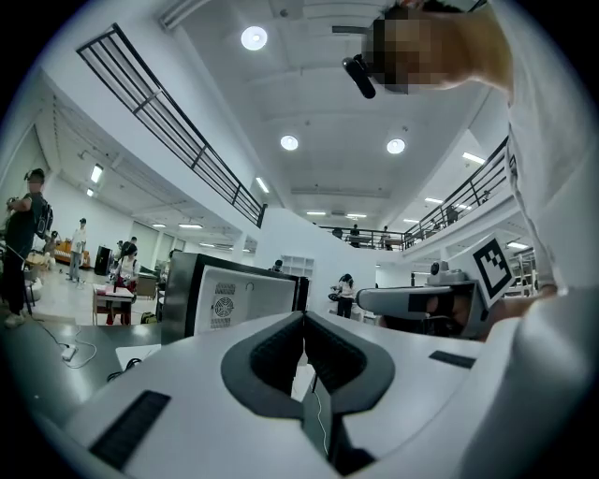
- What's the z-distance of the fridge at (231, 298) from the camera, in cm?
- 54 cm
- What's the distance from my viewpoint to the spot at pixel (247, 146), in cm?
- 364 cm
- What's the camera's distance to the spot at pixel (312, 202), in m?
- 6.56 m
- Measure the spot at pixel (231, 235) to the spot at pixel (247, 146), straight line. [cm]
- 280 cm
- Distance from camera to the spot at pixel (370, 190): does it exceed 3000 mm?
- yes
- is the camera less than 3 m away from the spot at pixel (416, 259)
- no
